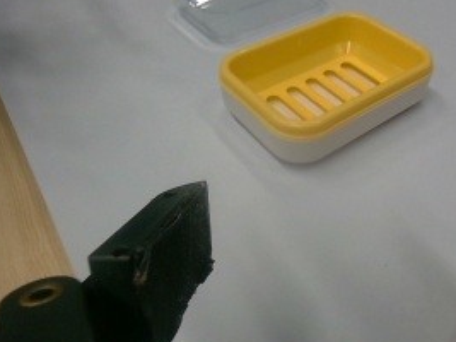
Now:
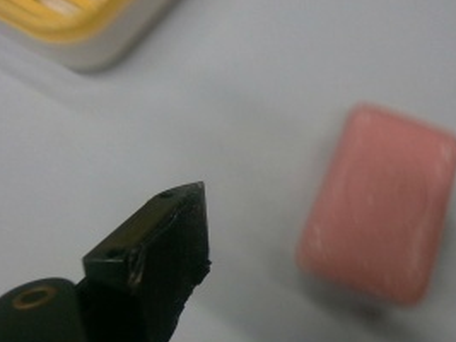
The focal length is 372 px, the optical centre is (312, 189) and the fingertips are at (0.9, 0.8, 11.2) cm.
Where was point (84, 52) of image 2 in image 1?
[297, 149]
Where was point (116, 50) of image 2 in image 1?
[322, 155]
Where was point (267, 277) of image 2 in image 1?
out of view
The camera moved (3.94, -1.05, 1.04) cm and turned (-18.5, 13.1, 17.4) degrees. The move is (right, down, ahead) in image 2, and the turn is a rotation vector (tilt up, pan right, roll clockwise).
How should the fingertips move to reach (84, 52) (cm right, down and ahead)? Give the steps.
Same point in image 1: (297, 149)
Lens distortion: small
Without the rotation = (297, 149) rotated by (18.5, -13.1, -17.4) degrees = (171, 37)
Disparity in x = 171 - 84 = 87 px
Pixels from centre = 171 - 312 = -141 px
Depth = (focal length * move right - pixels from centre * move ahead) / disparity = (372 * 3.94 - (-141) * 1.04) / 87 = (1465.68 - (-146.64)) / 87 = 1612.32 / 87 = 18.5 cm
Right of the camera = (x - centre x) * depth / focal length = (84 - 312) * 18.5 / 372 = -11.3 cm
Down from the camera = (y - centre y) * depth / focal length = (52 - 189) * 18.5 / 372 = -6.8 cm
From the fingertips = (right, down, depth) - fingertips = (-11.3, -6.8, 18.5) - (0.9, 0.8, 11.2) = (-12.2, -7.6, 7.3) cm
Between the fingers? no
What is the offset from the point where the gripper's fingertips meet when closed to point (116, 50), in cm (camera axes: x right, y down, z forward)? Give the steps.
Same point in image 1: (322, 155)
Lens distortion: small
Without the rotation = (322, 155) rotated by (18.5, -13.1, -17.4) degrees = (202, 37)
Disparity in x = 202 - 116 = 86 px
Pixels from centre = 202 - 312 = -110 px
Depth = (focal length * move right - pixels from centre * move ahead) / disparity = (372 * 3.94 - (-110) * 1.04) / 86 = (1465.68 - (-114.4)) / 86 = 1580.08 / 86 = 18.4 cm
Right of the camera = (x - centre x) * depth / focal length = (116 - 312) * 18.4 / 372 = -9.7 cm
Down from the camera = (y - centre y) * depth / focal length = (50 - 189) * 18.4 / 372 = -6.9 cm
From the fingertips = (right, down, depth) - fingertips = (-9.7, -6.9, 18.4) - (0.9, 0.8, 11.2) = (-10.6, -7.7, 7.2) cm
Between the fingers? no
